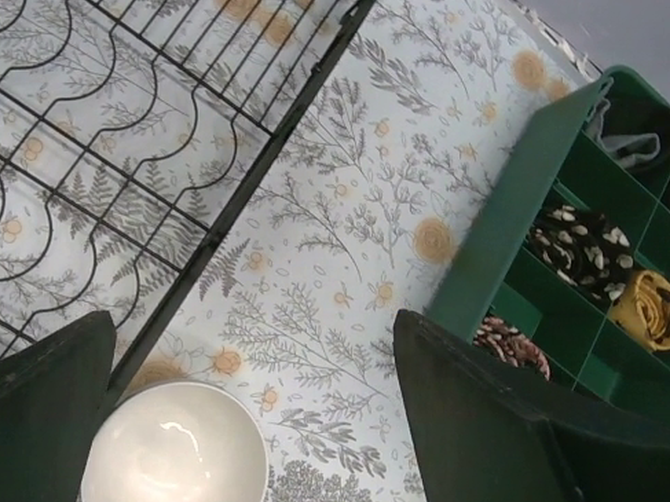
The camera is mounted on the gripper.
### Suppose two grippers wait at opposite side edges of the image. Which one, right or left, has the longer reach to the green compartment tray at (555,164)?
left

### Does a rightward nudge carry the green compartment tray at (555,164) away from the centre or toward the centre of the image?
away from the centre

